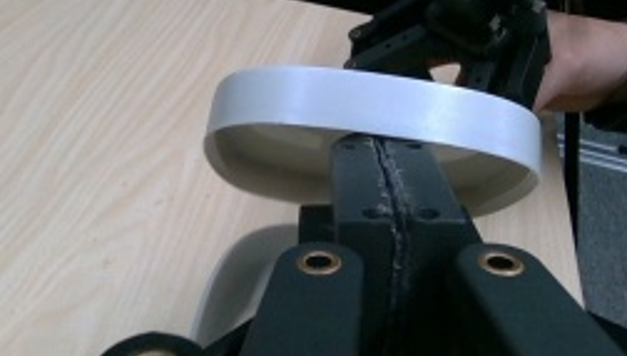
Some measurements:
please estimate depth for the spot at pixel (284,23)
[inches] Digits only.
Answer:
17.3
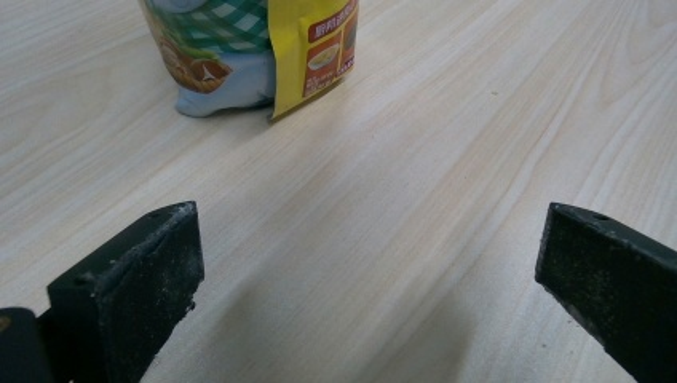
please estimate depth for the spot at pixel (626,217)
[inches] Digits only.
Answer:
5.3
